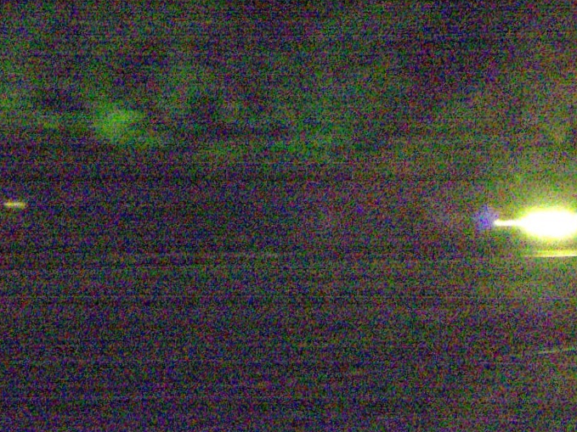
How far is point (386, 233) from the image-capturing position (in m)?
10.3

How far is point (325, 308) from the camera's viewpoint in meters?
9.42

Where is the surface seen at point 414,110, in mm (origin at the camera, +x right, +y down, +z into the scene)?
(5501, -4480, 37778)

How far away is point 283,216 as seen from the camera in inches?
376

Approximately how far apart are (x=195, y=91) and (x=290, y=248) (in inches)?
853

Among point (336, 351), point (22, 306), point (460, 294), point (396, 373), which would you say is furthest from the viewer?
point (460, 294)

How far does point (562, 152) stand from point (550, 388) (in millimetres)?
36107

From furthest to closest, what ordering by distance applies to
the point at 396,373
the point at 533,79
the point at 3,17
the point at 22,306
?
the point at 533,79 → the point at 3,17 → the point at 396,373 → the point at 22,306

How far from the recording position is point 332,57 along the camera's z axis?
111 feet

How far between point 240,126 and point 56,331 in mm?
27184

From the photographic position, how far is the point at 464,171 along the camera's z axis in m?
37.9

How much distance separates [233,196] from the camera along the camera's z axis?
8.73 metres

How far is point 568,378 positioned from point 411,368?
140 centimetres

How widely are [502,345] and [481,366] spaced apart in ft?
4.89

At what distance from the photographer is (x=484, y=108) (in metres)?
37.2

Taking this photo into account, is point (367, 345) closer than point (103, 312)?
No

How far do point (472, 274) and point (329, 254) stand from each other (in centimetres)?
198

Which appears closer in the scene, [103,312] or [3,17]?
[103,312]

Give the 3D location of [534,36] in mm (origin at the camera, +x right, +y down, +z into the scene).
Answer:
(11188, -7931, 39662)

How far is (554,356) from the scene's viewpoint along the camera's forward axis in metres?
8.98

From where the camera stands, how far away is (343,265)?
9289 millimetres

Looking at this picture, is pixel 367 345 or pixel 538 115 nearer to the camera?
pixel 367 345

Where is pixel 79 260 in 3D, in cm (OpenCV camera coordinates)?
(-191, 39, 750)
